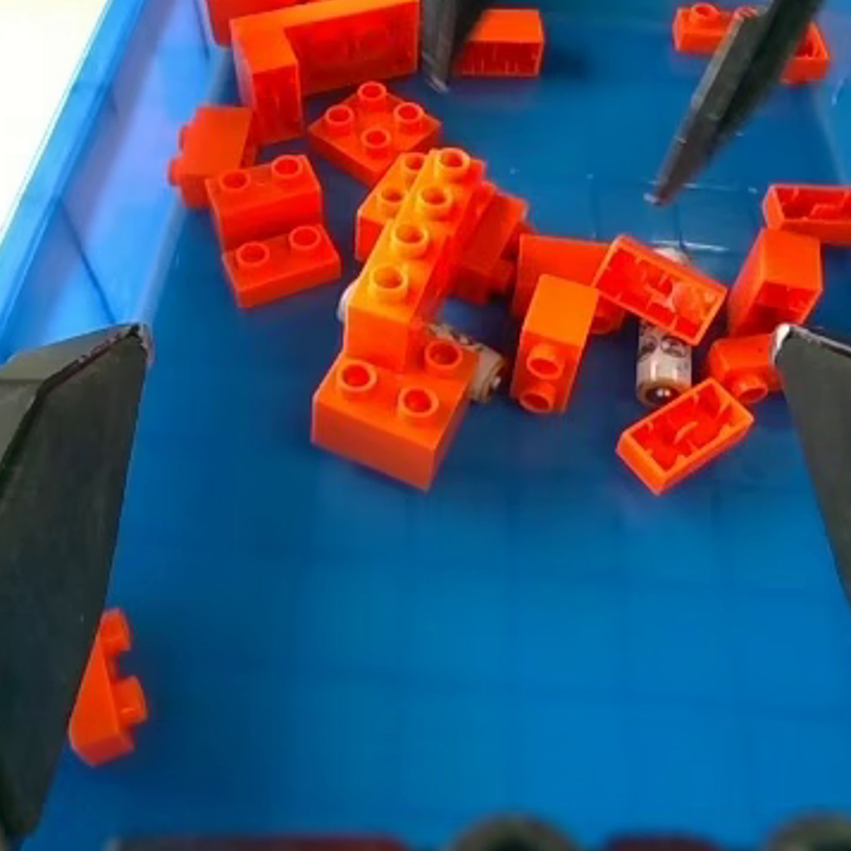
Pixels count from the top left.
* **width (the orange brick near <563, 306>):** 14 mm.
* **est. length of the orange brick near <563, 306>:** 33 mm.
